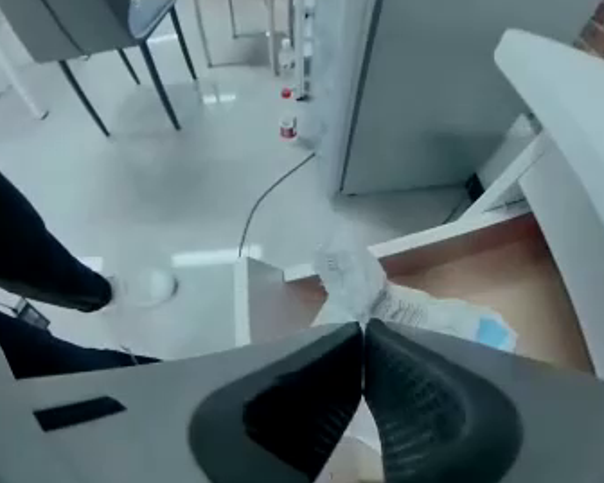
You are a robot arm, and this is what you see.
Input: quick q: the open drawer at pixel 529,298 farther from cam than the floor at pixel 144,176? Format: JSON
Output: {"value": false}
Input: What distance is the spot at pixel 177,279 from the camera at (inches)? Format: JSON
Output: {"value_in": 36.2}
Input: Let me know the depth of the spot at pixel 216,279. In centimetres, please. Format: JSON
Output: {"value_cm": 91.8}
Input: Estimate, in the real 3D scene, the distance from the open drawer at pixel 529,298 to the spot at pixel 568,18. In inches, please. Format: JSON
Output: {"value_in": 25.7}
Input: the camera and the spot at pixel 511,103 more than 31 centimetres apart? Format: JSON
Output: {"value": true}
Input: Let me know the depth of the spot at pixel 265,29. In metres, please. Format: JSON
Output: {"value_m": 1.400}
